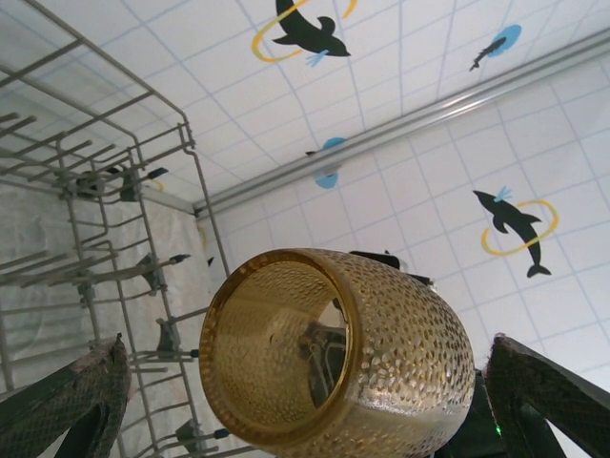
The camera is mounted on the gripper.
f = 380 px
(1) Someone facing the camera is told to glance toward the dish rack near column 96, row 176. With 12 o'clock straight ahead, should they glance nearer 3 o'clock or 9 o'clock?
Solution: 3 o'clock
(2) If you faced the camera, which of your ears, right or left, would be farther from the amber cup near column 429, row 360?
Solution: Right
